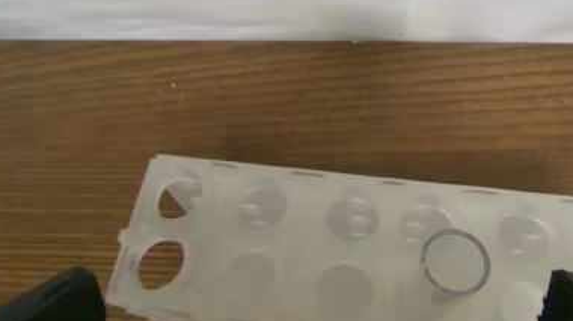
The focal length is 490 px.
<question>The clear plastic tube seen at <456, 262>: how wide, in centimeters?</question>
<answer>2.2 centimetres.</answer>
